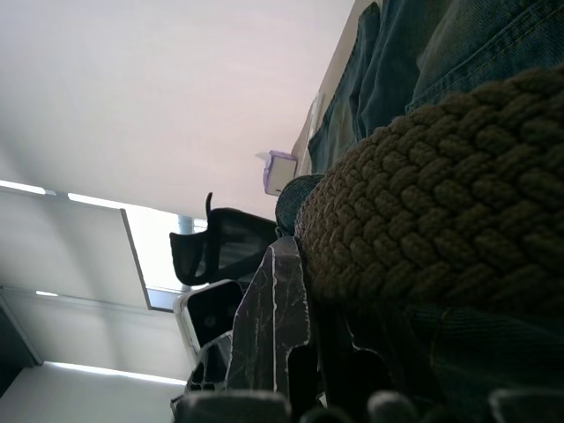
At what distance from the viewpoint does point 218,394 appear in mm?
49

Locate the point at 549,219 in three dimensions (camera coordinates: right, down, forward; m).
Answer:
(0.039, 0.002, 0.050)

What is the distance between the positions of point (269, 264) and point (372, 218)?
2.6 centimetres

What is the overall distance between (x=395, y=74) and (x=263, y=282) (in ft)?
0.894

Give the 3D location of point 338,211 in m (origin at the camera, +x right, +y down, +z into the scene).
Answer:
(0.011, 0.001, 0.068)

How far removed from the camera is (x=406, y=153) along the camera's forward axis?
6.2cm

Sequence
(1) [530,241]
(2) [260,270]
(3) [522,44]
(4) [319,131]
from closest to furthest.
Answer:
(1) [530,241] → (2) [260,270] → (3) [522,44] → (4) [319,131]

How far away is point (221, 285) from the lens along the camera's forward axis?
242 millimetres

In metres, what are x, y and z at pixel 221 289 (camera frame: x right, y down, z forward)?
(-0.042, 0.056, 0.240)

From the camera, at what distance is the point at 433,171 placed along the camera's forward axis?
0.058 meters

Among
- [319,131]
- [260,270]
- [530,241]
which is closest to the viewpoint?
[530,241]

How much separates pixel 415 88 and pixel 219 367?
231 mm

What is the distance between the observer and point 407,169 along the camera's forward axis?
61mm

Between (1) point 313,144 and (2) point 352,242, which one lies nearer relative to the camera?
(2) point 352,242

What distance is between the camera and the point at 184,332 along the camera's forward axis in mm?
231

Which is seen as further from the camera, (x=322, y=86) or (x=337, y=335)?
(x=322, y=86)

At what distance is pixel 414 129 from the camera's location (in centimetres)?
6.3

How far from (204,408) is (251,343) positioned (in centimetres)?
1.5

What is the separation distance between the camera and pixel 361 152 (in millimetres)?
70

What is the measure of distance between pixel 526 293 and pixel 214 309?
0.681 ft

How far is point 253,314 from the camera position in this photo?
66 mm

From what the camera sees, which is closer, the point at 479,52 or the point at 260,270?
the point at 260,270

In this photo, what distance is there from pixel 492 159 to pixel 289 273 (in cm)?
4.1
